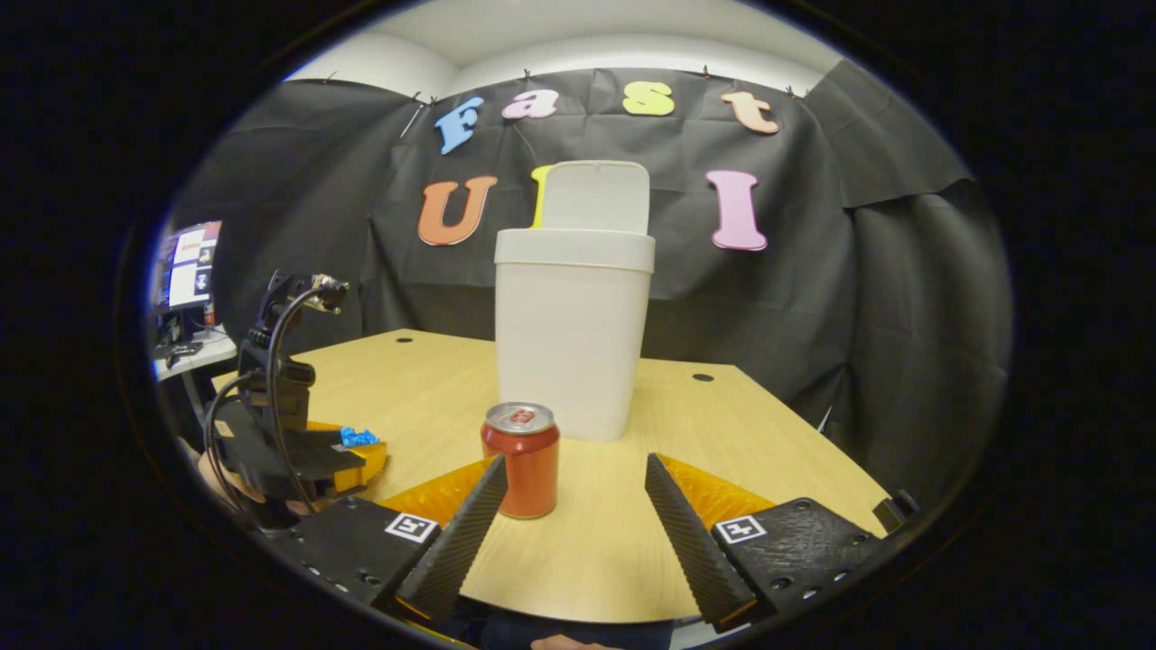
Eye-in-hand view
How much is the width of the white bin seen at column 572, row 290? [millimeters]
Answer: 181 mm
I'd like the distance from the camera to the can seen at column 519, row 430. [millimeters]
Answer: 203 mm
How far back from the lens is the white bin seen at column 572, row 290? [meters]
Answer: 0.325 m
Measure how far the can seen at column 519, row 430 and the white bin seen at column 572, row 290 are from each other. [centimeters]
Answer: 18.9 cm
